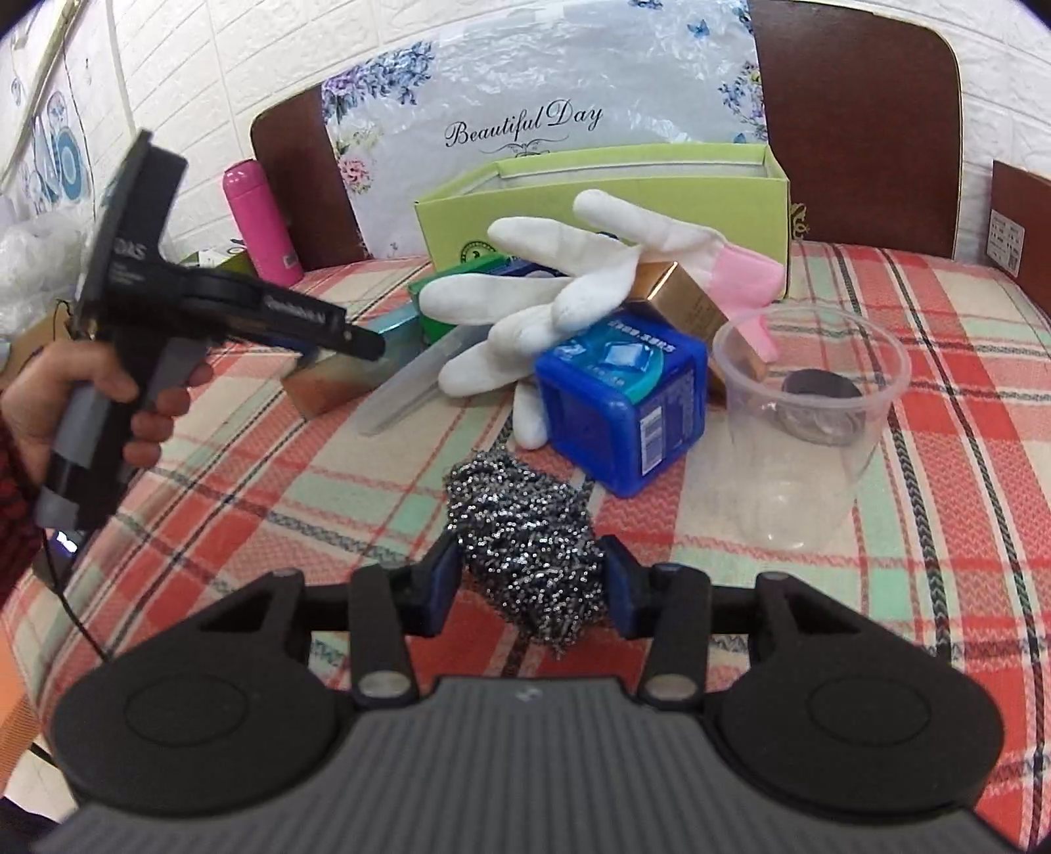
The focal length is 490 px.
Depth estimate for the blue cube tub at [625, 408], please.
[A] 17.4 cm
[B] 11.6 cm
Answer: A
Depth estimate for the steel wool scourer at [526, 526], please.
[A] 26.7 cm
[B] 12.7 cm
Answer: B
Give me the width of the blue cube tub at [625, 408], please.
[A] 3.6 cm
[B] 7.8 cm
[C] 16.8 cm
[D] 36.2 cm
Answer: B
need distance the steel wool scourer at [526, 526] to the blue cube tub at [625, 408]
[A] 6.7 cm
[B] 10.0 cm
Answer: A
